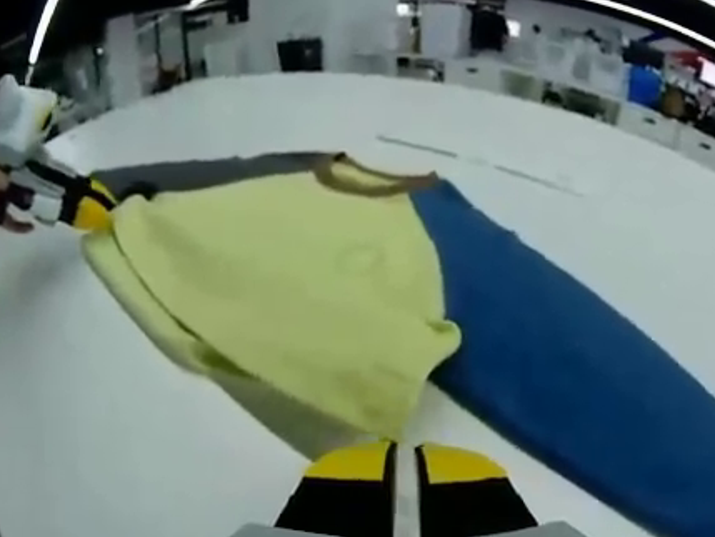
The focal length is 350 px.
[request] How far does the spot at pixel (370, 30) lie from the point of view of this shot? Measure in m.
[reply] 2.336 meters.
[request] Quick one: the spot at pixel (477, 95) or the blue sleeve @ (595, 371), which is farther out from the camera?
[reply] The spot at pixel (477, 95).
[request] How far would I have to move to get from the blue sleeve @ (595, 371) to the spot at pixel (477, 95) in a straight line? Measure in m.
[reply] 0.836 meters.
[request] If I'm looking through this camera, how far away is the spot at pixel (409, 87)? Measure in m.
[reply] 0.853 meters.
